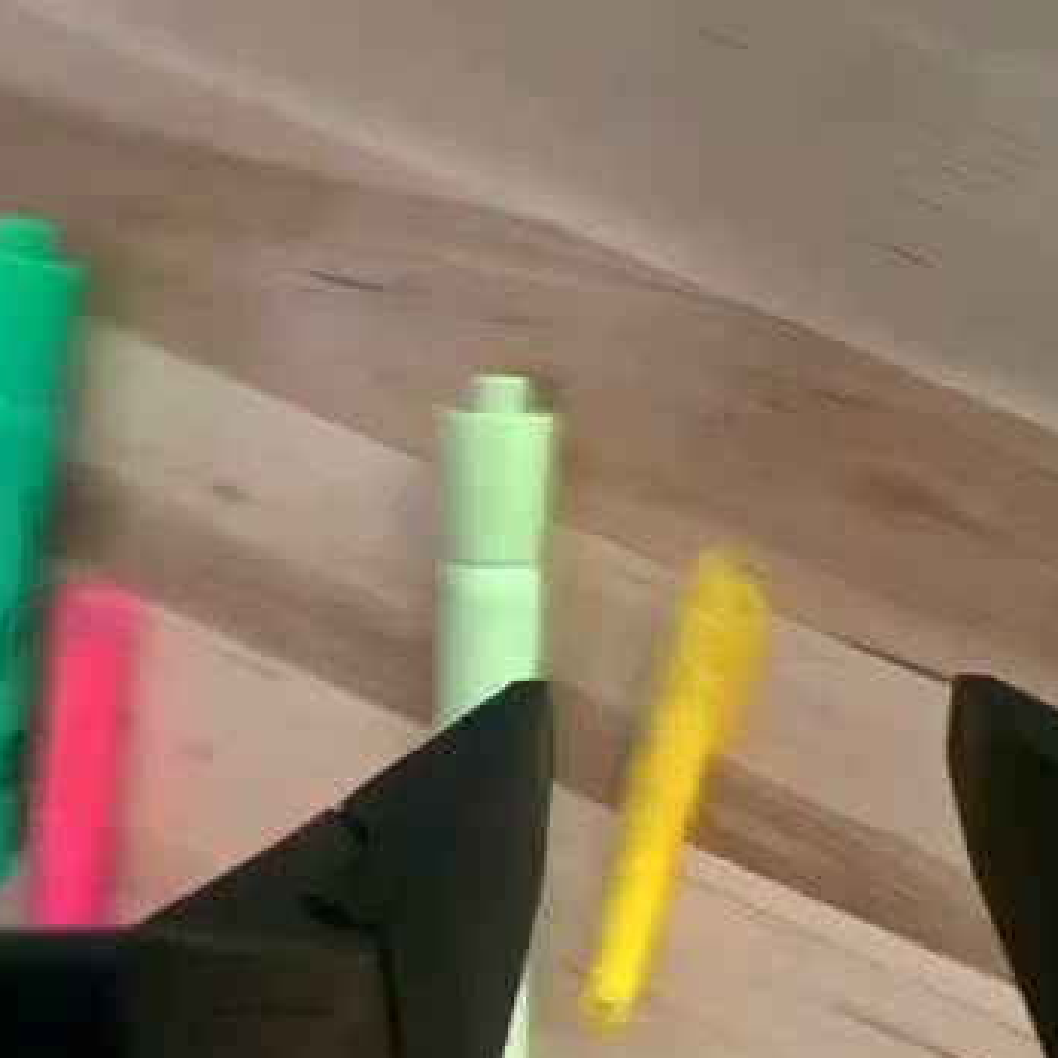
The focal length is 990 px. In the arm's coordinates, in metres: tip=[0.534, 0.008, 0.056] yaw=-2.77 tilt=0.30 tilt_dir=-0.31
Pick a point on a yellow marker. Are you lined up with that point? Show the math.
Yellow marker: pixel (722, 609)
Spot straight below the gripper: (814, 609)
Error right in the image ≈ -0.014 m
Error up in the image ≈ 0.000 m
Image right, in the arm's axes = (cos(yaw), sin(yaw)) = (cos(-2.77), sin(-2.77)) = (-0.932, -0.363)
Image up, in the arm's axes = (-sin(yaw), cos(yaw)) = (0.363, -0.932)
Move = error right × image right + error up × image up = -0.014 × (-0.932, -0.363) + 0.000 × (0.363, -0.932) = (0.013, 0.005) m
Goal = tip + move = (0.534, 0.008) + (0.013, 0.005) = (0.547, 0.013) m
Distance to move = √(0.013² + 0.005²) = 0.014 m
Lined up (within 0.02 m)? 0.014 < 0.02, so yes
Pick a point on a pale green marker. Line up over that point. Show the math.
Pale green marker: pixel (500, 436)
Spot straight below the gripper: (814, 609)
Error right in the image ≈ -0.046 m
Error up in the image ≈ 0.028 m
Image right, in the arm's axes = (cos(yaw), sin(yaw)) = (cos(-2.77), sin(-2.77)) = (-0.932, -0.363)
Image up, in the arm's axes = (-sin(yaw), cos(yaw)) = (0.363, -0.932)
Move = error right × image right + error up × image up = -0.046 × (-0.932, -0.363) + 0.028 × (0.363, -0.932) = (0.053, -0.009) m
Goal = tip + move = (0.534, 0.008) + (0.053, -0.009) = (0.587, -0.001) m
Distance to move = √(0.053² + (-0.009)²) = 0.054 m
Already lined up (within 0.02 m)? 0.054 ≥ 0.02, so no
